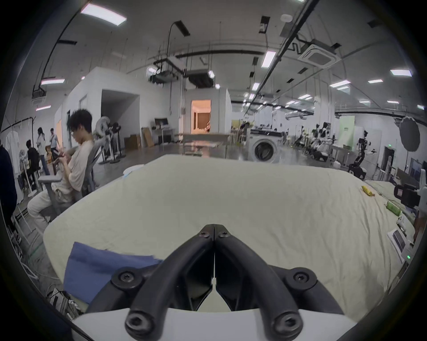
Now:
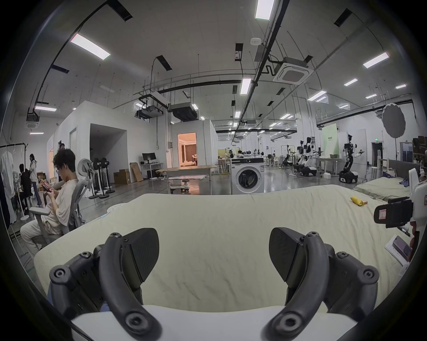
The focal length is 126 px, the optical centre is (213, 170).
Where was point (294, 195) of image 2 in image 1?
[314, 171]
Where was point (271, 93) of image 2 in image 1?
[293, 71]
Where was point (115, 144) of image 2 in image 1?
[127, 109]
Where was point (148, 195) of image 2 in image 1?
[169, 155]
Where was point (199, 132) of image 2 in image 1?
[214, 100]
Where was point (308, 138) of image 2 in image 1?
[325, 123]
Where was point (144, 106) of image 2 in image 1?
[158, 71]
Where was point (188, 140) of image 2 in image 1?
[202, 108]
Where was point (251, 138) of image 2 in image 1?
[265, 113]
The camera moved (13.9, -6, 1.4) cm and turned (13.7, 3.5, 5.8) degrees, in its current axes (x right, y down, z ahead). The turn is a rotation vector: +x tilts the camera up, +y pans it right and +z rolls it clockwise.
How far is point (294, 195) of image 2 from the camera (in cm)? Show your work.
Match in image 1: (314, 171)
Lens distortion: too large to triangulate
Depth by eye ≈ 84.4 cm
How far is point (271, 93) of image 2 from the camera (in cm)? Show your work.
Match in image 1: (293, 71)
Lens distortion: too large to triangulate
Depth by eye ≈ 703.3 cm
